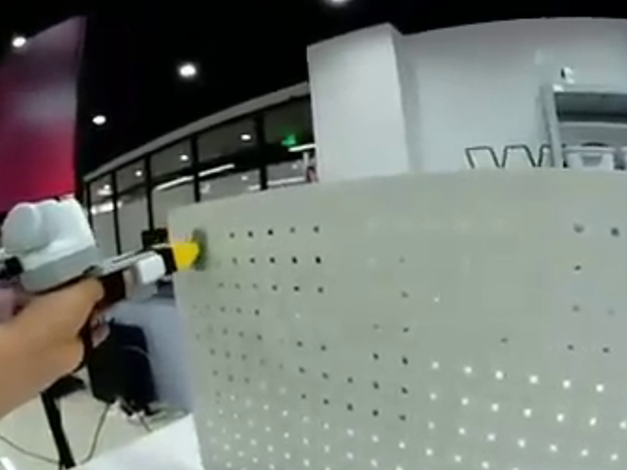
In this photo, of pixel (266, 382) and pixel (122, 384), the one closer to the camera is pixel (266, 382).
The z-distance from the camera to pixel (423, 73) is 269 centimeters.
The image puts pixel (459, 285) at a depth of 26 centimeters.
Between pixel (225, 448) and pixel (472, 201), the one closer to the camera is pixel (472, 201).
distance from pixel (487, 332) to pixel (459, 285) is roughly 4 centimeters
